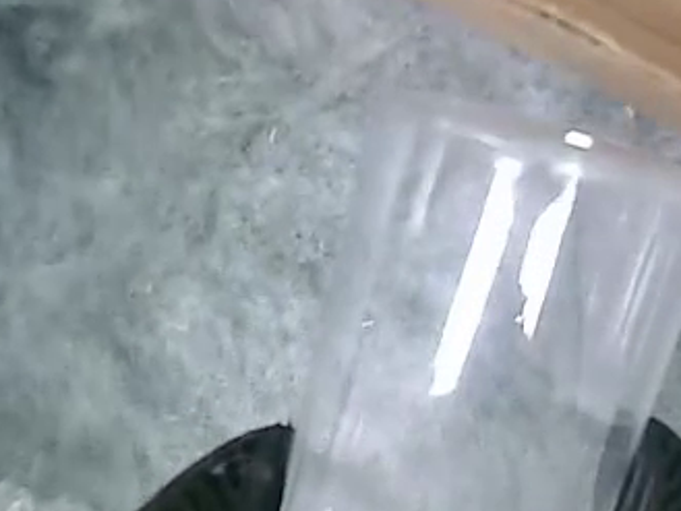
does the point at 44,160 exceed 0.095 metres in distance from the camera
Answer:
yes
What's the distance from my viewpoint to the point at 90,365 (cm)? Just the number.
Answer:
18.8
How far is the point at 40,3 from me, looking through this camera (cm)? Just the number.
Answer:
18.3
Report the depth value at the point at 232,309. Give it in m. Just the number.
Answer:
0.186
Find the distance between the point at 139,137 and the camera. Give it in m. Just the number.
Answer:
0.184
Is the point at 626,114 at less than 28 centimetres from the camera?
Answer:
yes
